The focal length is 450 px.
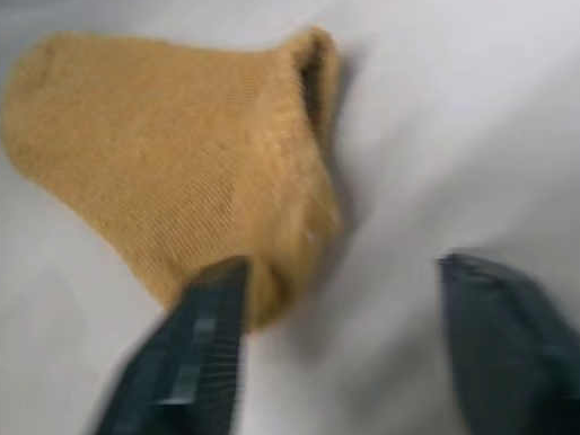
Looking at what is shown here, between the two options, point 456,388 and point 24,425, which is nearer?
point 456,388

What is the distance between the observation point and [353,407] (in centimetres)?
9.8

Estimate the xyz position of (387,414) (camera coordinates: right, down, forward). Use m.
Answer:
(0.021, 0.043, 0.095)

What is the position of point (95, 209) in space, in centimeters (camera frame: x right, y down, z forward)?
(-6.3, -0.3, 14.5)

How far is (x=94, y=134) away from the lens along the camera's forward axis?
0.159 metres

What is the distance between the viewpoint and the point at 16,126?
0.578ft

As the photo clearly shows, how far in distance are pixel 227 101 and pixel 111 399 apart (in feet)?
0.333

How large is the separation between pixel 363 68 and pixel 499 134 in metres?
0.047

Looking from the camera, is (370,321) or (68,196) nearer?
(370,321)

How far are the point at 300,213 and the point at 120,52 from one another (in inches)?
4.81

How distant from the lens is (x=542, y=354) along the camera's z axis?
0.061 meters

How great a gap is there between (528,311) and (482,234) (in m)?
0.039

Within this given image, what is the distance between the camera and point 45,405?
14.1cm

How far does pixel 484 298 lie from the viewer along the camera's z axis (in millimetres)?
75

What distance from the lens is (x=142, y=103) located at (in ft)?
0.521

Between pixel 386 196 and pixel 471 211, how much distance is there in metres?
0.021

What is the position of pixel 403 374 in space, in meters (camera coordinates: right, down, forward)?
(0.025, 0.035, 0.098)

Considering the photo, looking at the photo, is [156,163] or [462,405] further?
[156,163]

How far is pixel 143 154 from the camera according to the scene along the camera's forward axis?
146mm

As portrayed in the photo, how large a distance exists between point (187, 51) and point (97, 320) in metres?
0.100

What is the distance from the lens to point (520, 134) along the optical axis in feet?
0.373
